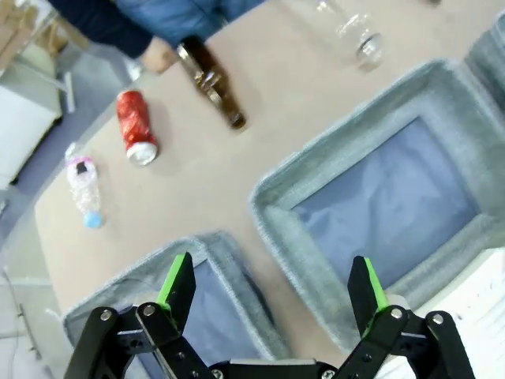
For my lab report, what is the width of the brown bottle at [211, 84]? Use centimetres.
Approx. 5.1 centimetres.
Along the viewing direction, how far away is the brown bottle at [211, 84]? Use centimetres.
Approx. 40.4 centimetres.
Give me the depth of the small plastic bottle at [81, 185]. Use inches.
Approx. 17.7 inches.
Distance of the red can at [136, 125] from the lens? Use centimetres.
Approx. 43.5 centimetres.
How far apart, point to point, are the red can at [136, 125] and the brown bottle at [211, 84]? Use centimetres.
Approx. 14.2 centimetres.
